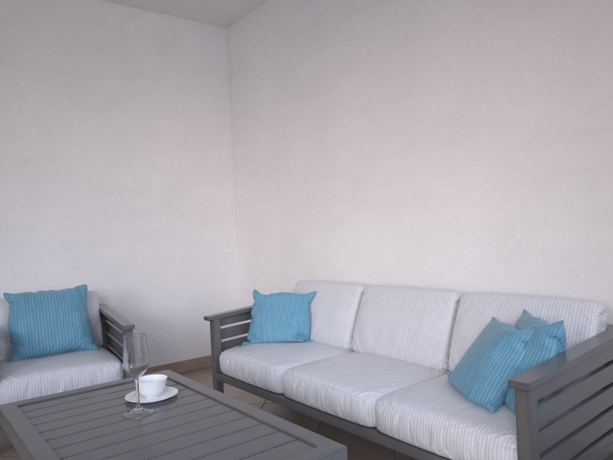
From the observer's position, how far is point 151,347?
413 centimetres

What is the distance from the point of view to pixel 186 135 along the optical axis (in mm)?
4370

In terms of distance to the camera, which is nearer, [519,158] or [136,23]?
[519,158]

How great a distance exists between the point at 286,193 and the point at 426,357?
6.03 feet

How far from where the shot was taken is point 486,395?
1.95m

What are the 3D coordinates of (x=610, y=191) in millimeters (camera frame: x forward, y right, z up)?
(2210, 1267, 158)

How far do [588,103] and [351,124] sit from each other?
149 centimetres

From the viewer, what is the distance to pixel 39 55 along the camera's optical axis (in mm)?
3711

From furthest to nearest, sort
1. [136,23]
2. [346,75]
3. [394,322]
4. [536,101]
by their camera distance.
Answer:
[136,23] → [346,75] → [394,322] → [536,101]

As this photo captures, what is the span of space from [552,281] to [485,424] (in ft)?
2.90

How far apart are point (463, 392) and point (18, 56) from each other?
3523 millimetres

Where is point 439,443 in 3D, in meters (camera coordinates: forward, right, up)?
(1.93, 0.48, -0.78)

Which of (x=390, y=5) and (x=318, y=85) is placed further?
(x=318, y=85)

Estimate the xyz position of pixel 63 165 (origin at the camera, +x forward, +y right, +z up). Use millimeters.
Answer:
(3786, -1731, 459)

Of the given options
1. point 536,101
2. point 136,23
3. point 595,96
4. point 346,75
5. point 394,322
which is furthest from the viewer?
point 136,23

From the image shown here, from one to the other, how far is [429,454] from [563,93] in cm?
163

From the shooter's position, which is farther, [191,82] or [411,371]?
[191,82]

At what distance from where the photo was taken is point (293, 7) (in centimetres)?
387

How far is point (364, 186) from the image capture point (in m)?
3.36

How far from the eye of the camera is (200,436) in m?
1.67

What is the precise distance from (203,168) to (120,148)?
0.70 meters

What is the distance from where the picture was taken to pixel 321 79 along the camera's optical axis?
3.65 meters

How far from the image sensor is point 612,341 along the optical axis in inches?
78.5
